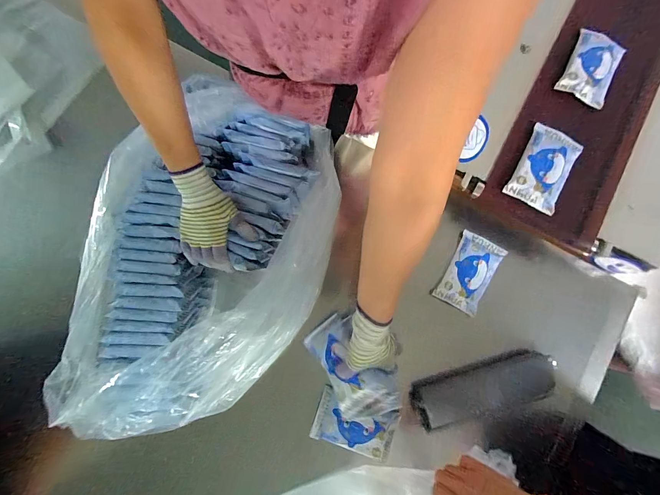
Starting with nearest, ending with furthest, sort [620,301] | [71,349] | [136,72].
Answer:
[136,72] < [71,349] < [620,301]

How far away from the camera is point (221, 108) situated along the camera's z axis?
1.726ft

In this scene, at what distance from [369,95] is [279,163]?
0.189 m

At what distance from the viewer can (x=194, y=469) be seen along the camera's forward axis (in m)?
0.947

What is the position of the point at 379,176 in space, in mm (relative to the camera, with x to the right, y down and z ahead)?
(50, -72, 305)

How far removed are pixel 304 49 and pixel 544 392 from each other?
640 millimetres

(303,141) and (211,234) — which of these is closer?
(211,234)

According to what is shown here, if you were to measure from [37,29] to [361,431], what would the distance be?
1.024 meters

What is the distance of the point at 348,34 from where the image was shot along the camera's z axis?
0.800ft

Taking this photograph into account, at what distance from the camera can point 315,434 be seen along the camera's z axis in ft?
1.712

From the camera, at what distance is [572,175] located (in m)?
0.510

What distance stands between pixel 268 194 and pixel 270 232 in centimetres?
6.9

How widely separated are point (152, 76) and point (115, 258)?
0.301 m

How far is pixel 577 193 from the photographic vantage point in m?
0.517

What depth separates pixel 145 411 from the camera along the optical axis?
1.464ft

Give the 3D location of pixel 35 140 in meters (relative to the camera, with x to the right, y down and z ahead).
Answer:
(-0.599, -0.219, 0.608)

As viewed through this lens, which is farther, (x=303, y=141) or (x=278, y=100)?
(x=303, y=141)

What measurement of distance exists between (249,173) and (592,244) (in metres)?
0.593

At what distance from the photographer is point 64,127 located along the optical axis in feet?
2.091

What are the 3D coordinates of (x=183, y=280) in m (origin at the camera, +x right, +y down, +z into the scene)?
(-0.246, 0.056, 0.504)

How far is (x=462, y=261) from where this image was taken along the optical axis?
559 mm

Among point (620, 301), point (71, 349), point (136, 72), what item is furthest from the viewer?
point (620, 301)

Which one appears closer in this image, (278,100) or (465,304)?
(278,100)
